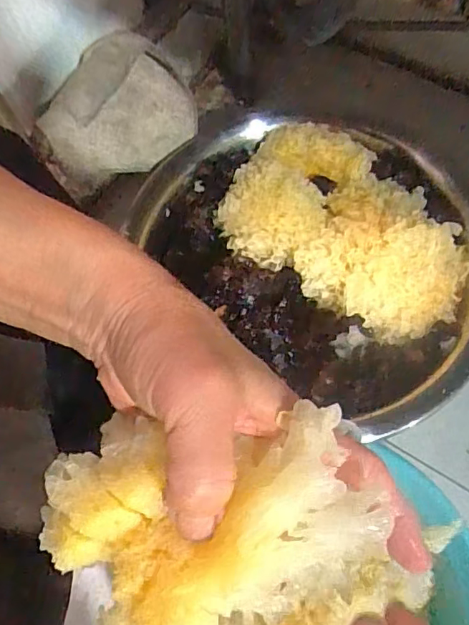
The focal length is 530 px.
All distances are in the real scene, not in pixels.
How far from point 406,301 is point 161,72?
390 mm

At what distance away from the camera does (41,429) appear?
13.40 inches

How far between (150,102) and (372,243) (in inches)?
12.44

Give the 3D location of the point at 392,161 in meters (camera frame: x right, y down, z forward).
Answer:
(0.188, -0.179, 0.634)

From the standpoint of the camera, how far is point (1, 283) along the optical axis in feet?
0.755

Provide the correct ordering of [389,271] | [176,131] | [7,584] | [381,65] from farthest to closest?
[381,65] > [176,131] > [389,271] > [7,584]

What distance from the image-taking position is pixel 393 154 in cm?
63.7

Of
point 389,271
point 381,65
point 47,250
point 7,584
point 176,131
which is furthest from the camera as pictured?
point 381,65

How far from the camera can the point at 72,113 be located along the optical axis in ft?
1.955

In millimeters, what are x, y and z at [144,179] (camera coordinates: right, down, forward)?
(-114, -169, 695)

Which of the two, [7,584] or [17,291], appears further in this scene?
[7,584]

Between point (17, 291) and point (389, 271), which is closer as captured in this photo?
point (17, 291)

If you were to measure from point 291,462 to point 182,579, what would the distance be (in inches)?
2.21

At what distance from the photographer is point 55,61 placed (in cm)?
66.9

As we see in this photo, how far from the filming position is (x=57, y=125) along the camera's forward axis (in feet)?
1.979

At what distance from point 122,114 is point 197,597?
598mm

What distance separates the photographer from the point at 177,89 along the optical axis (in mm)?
660

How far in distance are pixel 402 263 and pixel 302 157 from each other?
0.188 m

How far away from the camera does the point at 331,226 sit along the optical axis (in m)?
0.624

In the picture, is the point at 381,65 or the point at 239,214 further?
the point at 381,65

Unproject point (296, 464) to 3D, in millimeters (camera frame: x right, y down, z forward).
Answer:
(23, 55, 187)

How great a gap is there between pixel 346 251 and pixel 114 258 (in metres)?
0.422

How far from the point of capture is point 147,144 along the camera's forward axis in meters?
0.672
